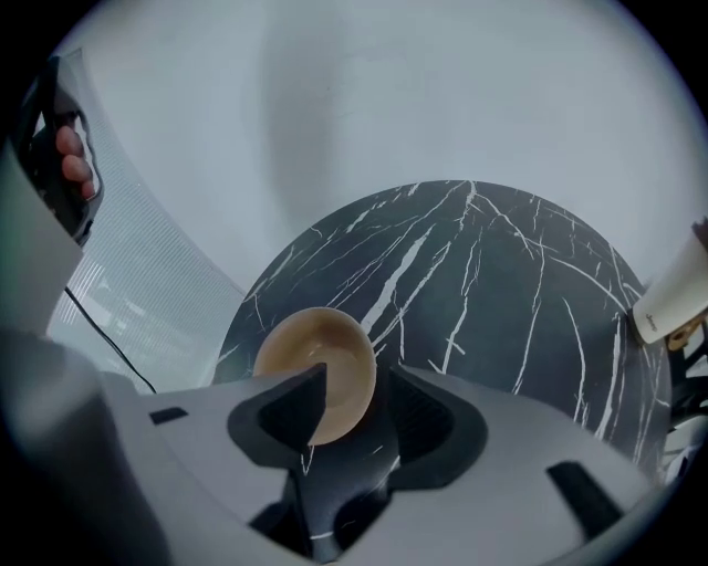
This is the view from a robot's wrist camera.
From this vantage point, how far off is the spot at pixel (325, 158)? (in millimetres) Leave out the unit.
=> 405
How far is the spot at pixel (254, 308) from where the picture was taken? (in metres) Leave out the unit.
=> 0.264
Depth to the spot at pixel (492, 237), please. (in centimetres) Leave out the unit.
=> 22.5
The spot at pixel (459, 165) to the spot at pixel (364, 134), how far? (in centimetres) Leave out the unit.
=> 25.4
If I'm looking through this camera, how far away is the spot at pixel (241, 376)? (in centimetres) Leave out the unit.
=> 19.2
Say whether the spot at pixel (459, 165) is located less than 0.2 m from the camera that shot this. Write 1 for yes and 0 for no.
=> 0
